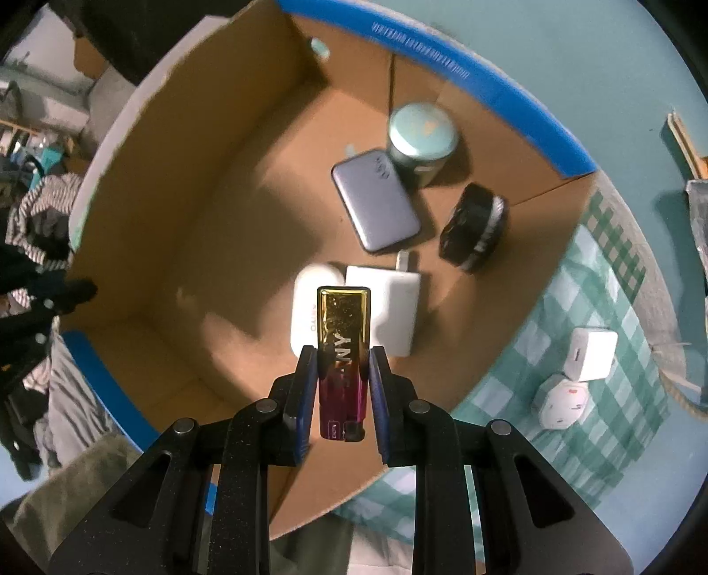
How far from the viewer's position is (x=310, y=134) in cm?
20.4

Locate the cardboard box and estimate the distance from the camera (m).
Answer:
(186,146), 0.157 m

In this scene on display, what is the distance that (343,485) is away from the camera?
118 mm

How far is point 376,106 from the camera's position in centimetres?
19.0

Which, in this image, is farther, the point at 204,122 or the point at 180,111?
the point at 204,122

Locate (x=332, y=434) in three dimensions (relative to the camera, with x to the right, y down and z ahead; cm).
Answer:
(-0.5, 7.0, 11.5)

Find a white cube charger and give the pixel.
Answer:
(591, 354)

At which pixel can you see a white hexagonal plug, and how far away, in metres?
(562, 400), 0.174 metres

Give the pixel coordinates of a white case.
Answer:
(305, 309)

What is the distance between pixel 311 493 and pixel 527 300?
0.17 meters

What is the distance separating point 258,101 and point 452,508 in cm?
26.4

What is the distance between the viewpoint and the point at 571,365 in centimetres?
18.4

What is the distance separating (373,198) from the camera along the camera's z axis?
16.6 centimetres

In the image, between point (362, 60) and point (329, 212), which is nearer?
point (362, 60)

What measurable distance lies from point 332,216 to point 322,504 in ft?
0.65

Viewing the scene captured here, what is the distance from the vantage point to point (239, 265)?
0.22 meters

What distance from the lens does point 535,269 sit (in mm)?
104

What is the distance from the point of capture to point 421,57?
0.339ft

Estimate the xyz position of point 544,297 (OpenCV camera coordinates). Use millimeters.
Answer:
(177, 10, 191)

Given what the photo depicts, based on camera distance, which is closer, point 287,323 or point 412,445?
point 412,445

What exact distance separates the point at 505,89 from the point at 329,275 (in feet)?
0.52
